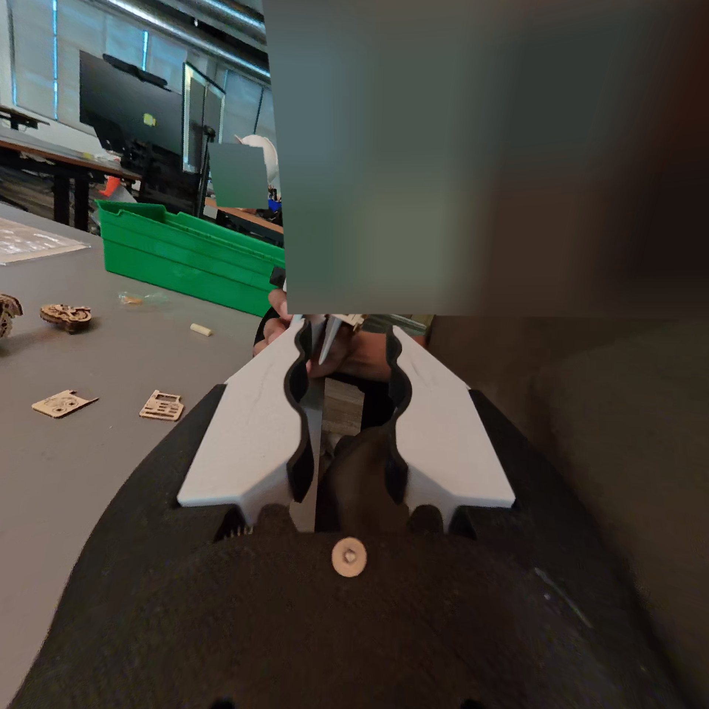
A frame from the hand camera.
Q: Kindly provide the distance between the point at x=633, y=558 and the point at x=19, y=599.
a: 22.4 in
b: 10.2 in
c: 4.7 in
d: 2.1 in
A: b
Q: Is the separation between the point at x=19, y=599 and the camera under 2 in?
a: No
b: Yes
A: a
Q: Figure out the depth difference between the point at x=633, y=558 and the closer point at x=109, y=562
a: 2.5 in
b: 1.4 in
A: a
